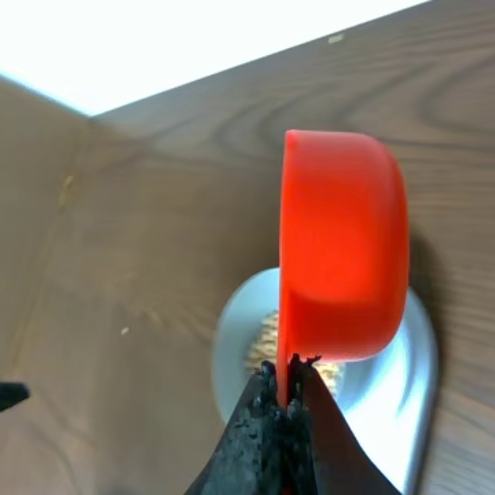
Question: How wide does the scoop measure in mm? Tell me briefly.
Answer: My estimate is 29 mm.

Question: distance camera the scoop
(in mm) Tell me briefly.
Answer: Roughly 96 mm.

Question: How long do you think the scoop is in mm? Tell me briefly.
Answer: I'd say 53 mm.

